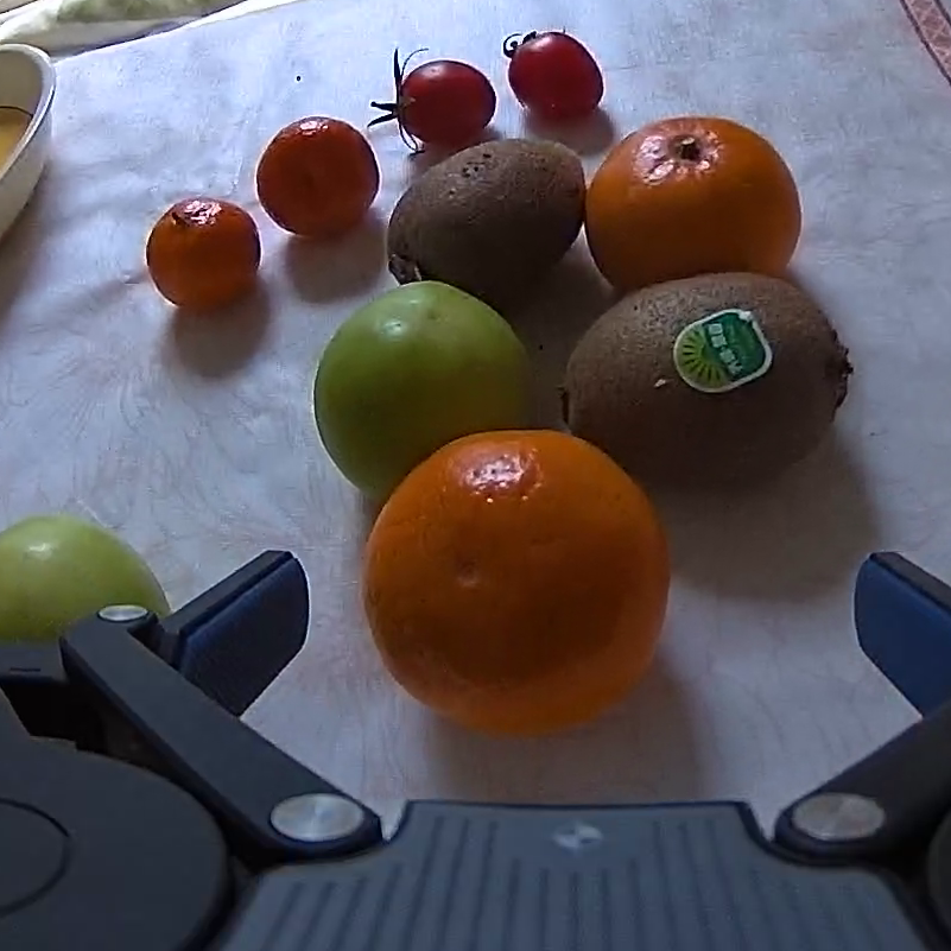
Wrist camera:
For a loop over y counting down from height-1 in top-left-origin pixel coordinates, which is reached first, the red tomato near 551,68 or the green apple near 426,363?
The green apple
Someone says the red tomato near 551,68 is nearer to the camera than the green apple. Are they right?
No
